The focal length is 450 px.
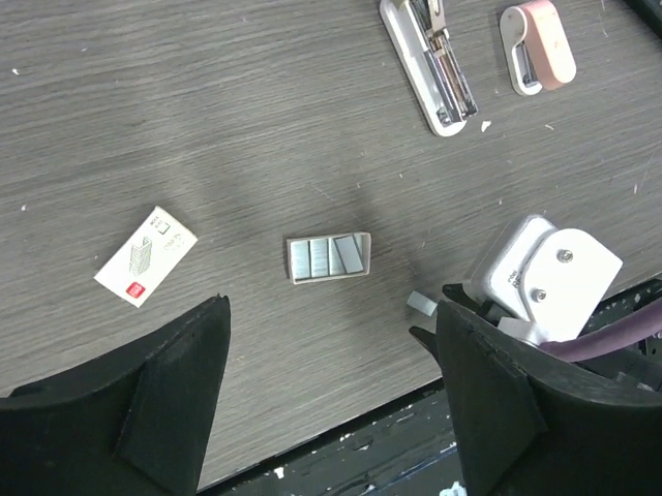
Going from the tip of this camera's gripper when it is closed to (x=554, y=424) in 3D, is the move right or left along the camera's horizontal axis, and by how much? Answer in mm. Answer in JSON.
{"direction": "right", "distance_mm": 33}

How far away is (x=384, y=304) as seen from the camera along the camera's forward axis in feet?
1.118

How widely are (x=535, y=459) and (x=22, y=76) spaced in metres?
0.290

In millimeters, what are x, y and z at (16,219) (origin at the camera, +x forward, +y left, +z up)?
(251, 176, 16)

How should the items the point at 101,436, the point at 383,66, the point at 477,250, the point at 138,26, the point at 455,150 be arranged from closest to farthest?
the point at 101,436 < the point at 138,26 < the point at 383,66 < the point at 455,150 < the point at 477,250

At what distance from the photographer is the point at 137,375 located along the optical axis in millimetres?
80

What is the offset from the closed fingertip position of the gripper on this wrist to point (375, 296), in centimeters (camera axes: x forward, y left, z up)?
(18.8, -3.4, -1.8)

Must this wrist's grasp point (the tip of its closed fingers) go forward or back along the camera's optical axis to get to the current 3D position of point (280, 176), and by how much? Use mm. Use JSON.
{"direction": "forward", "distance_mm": 148}

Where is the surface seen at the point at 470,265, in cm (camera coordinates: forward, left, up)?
(36.1, -11.3, -1.4)

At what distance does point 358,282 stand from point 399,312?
0.045m

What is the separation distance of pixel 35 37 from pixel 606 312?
49.7 centimetres

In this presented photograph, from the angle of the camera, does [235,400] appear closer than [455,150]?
Yes

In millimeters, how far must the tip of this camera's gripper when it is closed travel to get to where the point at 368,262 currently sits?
167

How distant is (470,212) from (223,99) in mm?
203

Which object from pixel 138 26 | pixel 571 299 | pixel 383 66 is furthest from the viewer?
pixel 383 66

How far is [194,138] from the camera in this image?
27.6 cm

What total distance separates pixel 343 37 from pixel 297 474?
1.042 ft

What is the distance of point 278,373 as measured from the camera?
32.1 centimetres

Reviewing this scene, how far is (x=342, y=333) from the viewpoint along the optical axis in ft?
1.092

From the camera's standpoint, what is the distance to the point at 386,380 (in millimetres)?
354

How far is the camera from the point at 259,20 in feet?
0.909

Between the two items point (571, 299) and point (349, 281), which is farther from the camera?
point (349, 281)

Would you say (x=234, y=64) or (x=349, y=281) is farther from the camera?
(x=349, y=281)

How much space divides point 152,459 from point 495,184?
1.091 feet

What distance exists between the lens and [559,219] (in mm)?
388

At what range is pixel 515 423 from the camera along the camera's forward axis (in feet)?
0.260

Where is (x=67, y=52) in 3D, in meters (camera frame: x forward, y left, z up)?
(0.246, 0.144, 0.107)
